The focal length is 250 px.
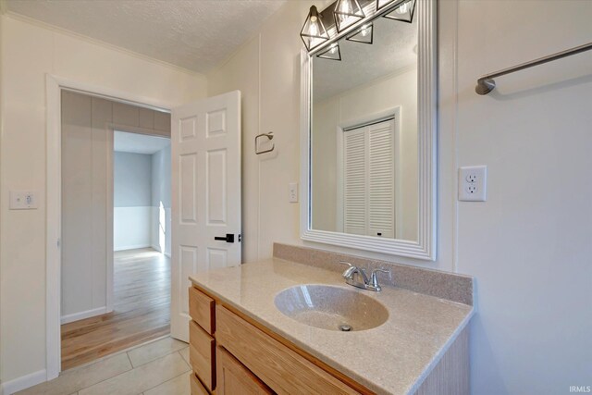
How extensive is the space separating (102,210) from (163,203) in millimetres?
3215

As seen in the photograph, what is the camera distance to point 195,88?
2396 mm

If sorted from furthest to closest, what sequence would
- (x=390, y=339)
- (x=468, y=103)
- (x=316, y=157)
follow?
1. (x=316, y=157)
2. (x=468, y=103)
3. (x=390, y=339)

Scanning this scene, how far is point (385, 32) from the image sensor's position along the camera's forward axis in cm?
109

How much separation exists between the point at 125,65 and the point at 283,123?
1.48 m

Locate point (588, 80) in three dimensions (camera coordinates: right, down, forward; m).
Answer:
(0.77, -0.31, 0.66)

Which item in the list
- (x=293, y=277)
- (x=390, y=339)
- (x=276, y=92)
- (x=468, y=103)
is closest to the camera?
(x=390, y=339)

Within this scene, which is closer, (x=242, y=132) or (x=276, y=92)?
(x=276, y=92)

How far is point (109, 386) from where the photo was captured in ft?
5.19

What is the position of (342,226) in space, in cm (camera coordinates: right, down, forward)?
(23, 14, 125)

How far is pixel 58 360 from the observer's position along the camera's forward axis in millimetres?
1697

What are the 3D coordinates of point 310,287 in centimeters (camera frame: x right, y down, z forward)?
(6, 38, 107)

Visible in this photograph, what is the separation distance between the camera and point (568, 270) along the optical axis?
69 cm

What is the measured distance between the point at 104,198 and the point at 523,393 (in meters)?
3.47

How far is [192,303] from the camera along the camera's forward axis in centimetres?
118

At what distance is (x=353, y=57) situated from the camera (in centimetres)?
123

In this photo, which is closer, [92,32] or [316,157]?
[316,157]

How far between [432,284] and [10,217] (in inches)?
94.0

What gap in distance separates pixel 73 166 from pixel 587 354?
365 centimetres

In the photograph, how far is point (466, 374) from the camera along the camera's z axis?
0.80 m

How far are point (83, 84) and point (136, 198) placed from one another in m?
5.25

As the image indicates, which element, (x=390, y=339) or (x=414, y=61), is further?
(x=414, y=61)

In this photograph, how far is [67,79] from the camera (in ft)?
5.72
